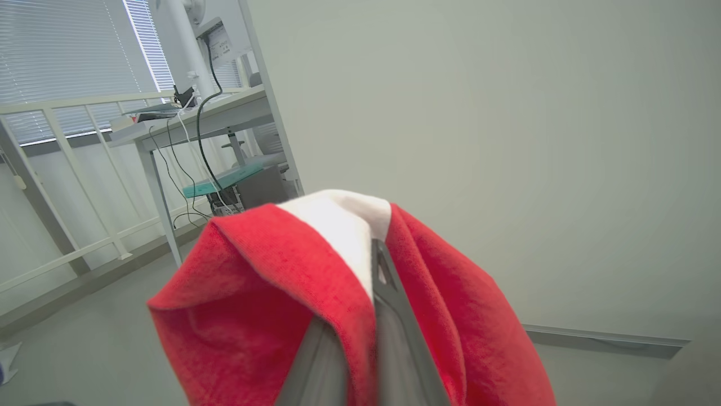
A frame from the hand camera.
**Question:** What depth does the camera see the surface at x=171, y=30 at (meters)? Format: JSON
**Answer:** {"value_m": 0.865}

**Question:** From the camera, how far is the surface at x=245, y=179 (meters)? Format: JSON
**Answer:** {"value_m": 1.466}

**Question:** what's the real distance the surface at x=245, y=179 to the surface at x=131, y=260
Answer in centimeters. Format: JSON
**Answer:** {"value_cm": 139.8}

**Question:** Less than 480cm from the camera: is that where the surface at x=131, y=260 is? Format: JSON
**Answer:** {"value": true}

